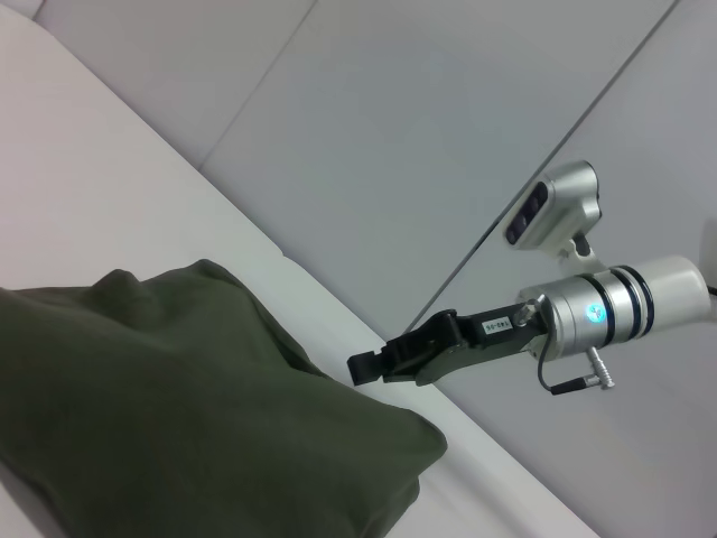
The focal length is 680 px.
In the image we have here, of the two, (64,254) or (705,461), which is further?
(705,461)

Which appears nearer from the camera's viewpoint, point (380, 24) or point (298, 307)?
point (298, 307)

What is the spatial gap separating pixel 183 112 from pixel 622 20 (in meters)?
0.596

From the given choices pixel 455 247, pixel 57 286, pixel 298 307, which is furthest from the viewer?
pixel 455 247

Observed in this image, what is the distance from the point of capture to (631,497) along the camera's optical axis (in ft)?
2.558

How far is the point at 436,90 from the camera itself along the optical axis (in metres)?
0.872

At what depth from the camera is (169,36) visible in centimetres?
101.0

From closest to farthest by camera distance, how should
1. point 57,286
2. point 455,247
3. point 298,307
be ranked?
point 57,286, point 298,307, point 455,247

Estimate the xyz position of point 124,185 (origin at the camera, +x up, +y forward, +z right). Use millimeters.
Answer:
(89, 690, -227)

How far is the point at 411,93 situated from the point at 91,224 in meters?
0.482

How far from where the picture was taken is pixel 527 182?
82.8cm

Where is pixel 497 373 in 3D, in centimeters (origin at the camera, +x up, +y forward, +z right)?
(-12.1, 83.1, 17.8)

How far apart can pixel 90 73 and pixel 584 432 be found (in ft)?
2.818

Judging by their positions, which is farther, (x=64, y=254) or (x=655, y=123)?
(x=655, y=123)

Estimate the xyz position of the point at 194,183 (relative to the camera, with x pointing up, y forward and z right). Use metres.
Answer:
(0.120, 0.904, -0.207)

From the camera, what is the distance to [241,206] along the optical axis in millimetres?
960

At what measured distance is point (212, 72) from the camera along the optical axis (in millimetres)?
985

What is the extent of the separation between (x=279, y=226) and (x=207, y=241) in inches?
8.93

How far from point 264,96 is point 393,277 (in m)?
0.316

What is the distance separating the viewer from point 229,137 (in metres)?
0.972

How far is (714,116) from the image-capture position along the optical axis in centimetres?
76.2

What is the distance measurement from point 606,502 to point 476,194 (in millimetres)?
390

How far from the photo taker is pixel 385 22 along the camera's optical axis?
90.0 centimetres
